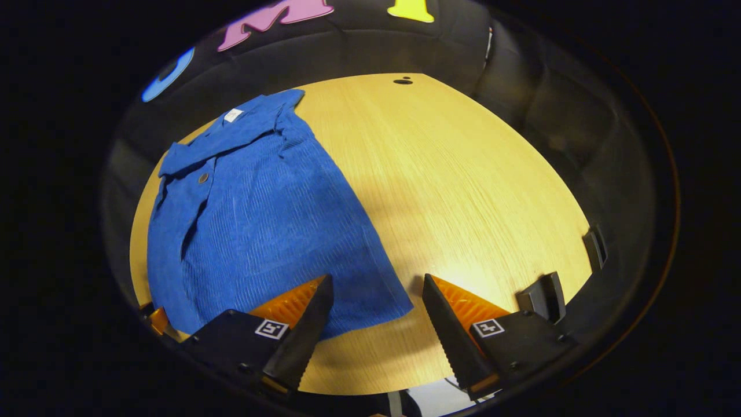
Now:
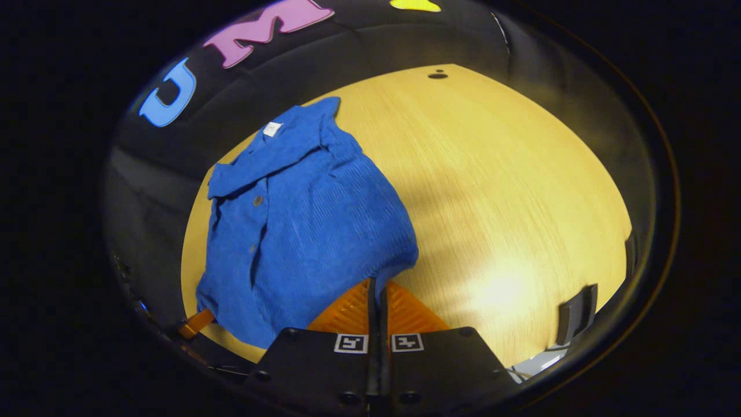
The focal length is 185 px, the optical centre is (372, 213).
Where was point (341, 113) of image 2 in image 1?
[302, 104]
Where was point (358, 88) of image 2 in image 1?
[324, 85]
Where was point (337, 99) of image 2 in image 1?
[301, 92]
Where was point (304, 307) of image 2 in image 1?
[233, 292]
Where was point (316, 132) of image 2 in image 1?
[273, 117]
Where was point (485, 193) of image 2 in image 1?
[430, 182]
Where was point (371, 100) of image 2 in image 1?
[334, 96]
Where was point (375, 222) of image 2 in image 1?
[314, 202]
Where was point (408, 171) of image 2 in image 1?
[354, 158]
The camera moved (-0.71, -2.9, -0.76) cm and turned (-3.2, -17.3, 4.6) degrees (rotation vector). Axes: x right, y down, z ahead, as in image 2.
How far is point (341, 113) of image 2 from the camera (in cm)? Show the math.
Match in image 1: (302, 104)
Lens distortion: too large to triangulate
Depth by eye ≈ 34.1 cm
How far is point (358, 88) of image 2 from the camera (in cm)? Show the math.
Match in image 1: (324, 85)
Lens distortion: too large to triangulate
Depth by eye ≈ 40.4 cm
